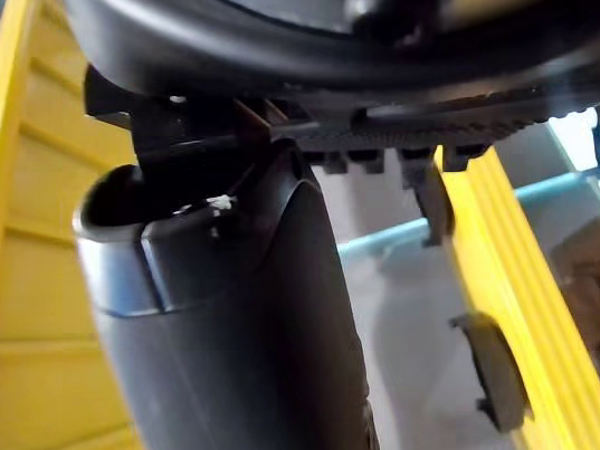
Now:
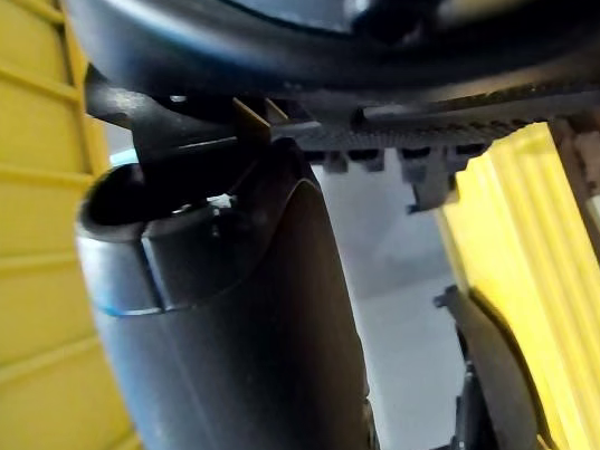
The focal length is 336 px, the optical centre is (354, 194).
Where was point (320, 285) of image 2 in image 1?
on the gripper
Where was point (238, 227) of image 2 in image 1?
on the gripper
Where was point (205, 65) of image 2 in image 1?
on the gripper
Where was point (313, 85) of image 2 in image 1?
on the gripper
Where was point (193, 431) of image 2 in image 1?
moved
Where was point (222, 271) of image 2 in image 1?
on the gripper
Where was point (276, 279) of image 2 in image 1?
on the gripper
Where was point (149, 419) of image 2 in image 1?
moved
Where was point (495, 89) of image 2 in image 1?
on the gripper
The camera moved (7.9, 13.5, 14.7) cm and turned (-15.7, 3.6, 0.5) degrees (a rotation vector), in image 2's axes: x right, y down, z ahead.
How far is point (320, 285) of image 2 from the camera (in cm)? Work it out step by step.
Same point in image 1: it moves with the camera, so can't triangulate
Estimated depth ≈ 8.3 cm
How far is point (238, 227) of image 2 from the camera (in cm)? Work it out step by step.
Same point in image 1: it moves with the camera, so can't triangulate
Estimated depth ≈ 6.3 cm
